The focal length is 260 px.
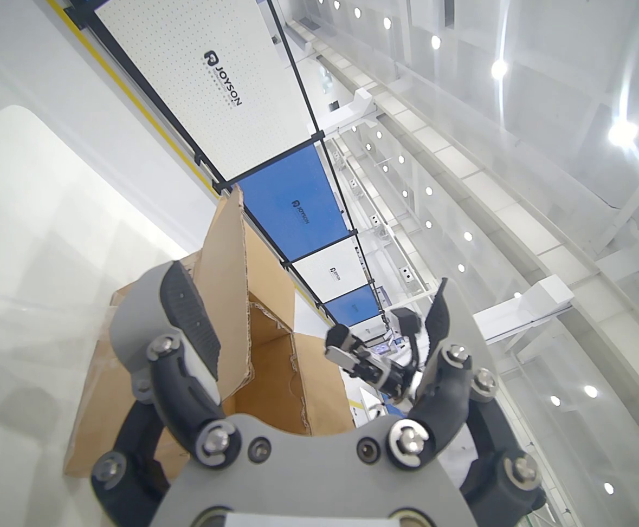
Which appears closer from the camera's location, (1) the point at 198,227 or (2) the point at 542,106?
(1) the point at 198,227

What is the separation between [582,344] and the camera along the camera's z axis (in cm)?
580.6

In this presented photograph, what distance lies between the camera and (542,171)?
7098mm

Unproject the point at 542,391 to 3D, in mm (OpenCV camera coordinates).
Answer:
(6761, 3882, 7427)

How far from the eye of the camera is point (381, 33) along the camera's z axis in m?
9.759

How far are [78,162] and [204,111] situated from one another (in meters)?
1.971

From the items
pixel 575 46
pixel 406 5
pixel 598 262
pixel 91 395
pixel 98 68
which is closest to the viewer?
pixel 91 395

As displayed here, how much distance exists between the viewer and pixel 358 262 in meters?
3.962

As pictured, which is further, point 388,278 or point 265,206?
point 388,278

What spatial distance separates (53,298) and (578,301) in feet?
27.641

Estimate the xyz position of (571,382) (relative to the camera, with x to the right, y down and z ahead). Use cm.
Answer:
(669.6, 317.2, 640.1)

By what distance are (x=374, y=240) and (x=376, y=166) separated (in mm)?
3561

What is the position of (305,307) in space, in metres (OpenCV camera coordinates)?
(-0.214, 0.686, 4.035)

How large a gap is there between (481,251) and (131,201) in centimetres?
940.7

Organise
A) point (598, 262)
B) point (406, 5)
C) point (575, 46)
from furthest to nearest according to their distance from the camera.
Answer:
point (406, 5), point (598, 262), point (575, 46)

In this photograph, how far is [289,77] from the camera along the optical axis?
2.004 m

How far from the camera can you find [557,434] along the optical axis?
7.082 m

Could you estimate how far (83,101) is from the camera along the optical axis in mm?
1261

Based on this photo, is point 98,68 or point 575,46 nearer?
point 98,68

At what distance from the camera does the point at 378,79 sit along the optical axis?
35.302 feet

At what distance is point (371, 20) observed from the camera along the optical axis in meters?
9.877

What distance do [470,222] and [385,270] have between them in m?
3.245

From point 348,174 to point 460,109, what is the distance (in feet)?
14.869
